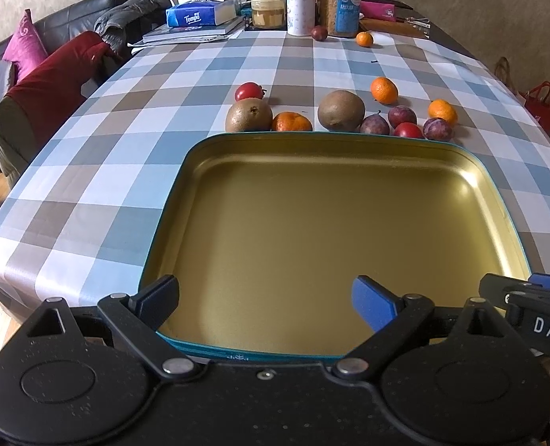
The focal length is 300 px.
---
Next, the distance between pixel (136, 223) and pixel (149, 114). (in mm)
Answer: 207 mm
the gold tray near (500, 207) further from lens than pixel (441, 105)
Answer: Nope
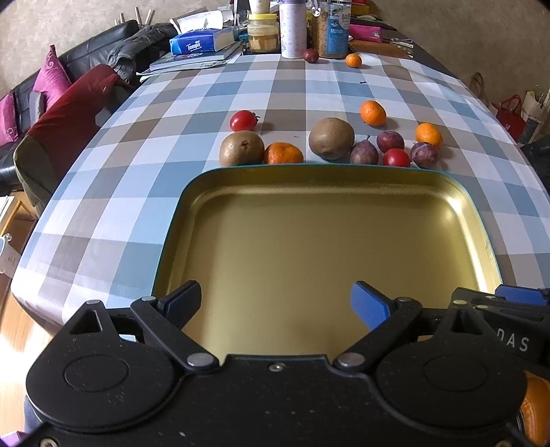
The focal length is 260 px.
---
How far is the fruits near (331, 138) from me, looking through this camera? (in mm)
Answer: 276 mm
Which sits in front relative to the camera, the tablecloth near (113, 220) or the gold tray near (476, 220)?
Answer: The gold tray
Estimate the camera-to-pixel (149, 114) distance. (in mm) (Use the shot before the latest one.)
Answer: 385 mm
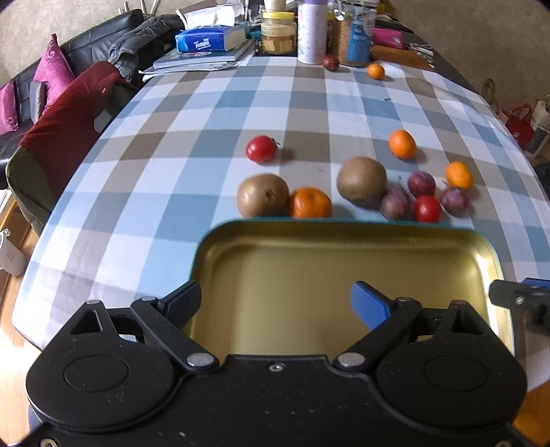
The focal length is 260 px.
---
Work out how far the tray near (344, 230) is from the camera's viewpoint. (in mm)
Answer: 239 mm
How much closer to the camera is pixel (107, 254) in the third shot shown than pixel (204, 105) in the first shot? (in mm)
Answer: 137 mm
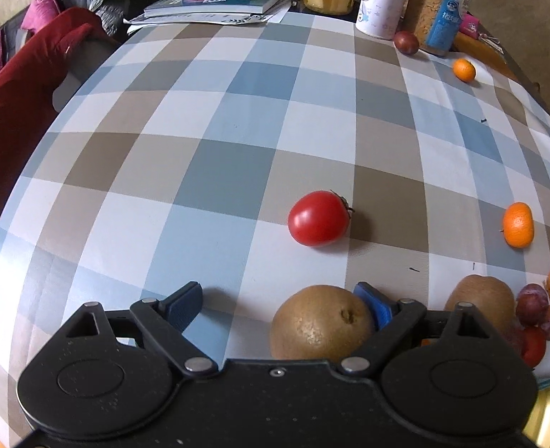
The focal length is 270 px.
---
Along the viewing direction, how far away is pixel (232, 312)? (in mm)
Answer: 156 mm
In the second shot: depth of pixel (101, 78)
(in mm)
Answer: 484 mm
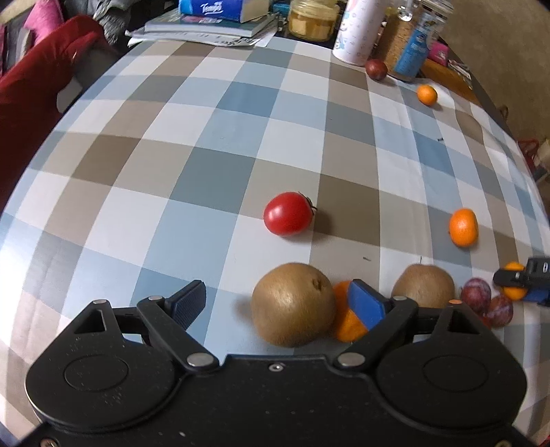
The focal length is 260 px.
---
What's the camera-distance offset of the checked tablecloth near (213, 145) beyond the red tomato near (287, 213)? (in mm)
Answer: 56 mm
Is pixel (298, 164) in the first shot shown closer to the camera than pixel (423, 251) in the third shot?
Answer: Nope
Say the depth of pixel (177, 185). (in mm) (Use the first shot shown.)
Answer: 252 mm
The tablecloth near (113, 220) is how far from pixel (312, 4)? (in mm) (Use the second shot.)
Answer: 597 mm
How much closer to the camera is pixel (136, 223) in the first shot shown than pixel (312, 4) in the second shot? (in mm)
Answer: 163 mm
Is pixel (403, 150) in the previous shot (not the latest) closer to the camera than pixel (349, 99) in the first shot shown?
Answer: Yep
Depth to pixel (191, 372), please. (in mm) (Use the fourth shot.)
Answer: 56 mm
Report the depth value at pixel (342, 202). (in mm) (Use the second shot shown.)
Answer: 265 mm
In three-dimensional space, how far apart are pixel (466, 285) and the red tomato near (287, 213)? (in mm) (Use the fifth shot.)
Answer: 189 mm
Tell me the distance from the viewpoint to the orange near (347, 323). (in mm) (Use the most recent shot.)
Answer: 156 mm
